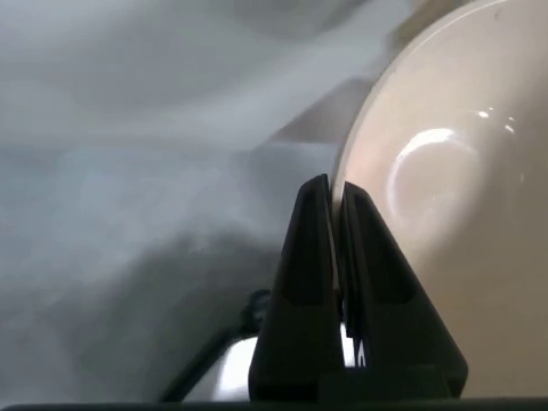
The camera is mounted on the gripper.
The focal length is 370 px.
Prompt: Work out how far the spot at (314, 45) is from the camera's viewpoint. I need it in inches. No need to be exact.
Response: It's about 11 inches away.

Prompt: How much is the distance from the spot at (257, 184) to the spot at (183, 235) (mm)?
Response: approx 180 millimeters

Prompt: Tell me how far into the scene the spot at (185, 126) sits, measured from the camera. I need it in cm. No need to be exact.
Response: Looks like 49 centimeters.

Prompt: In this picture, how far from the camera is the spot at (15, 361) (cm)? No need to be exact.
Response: About 65 centimeters.

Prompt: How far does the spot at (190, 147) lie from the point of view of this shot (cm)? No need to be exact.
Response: It's about 62 centimeters away.

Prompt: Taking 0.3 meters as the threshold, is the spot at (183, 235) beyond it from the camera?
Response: yes

